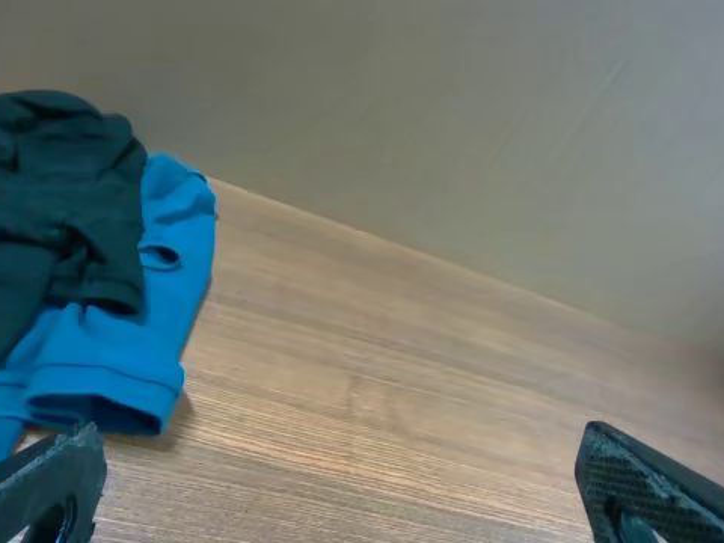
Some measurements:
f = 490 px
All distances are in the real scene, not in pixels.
d(the spot at (460, 471), the spot at (67, 71)): 56.8 cm
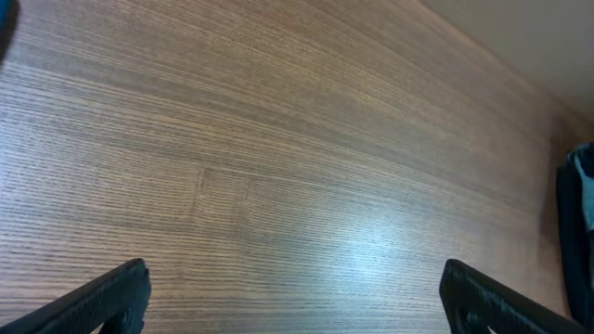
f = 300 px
d(the spot at (548, 224), the spot at (298, 284)): 46.9 cm
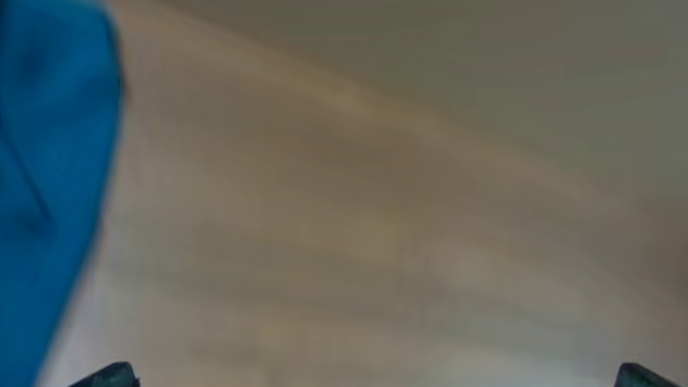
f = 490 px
d(the spot at (93, 245), the spot at (349, 87)): 26.4 cm
